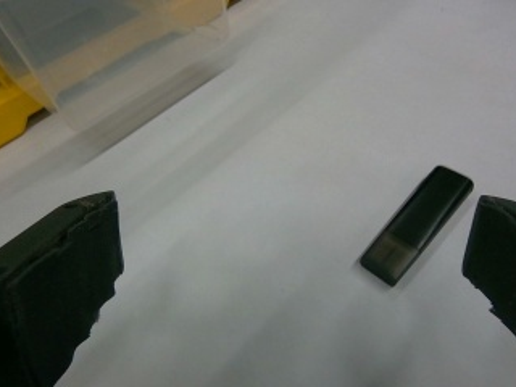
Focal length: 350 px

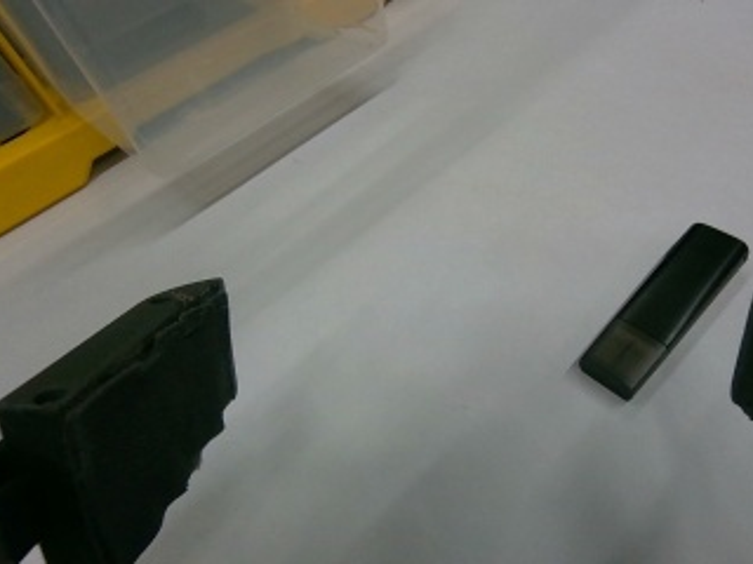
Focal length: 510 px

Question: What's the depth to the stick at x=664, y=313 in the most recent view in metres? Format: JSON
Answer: {"answer_m": 0.141}

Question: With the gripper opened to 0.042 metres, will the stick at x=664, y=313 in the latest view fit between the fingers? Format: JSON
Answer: {"answer": true}

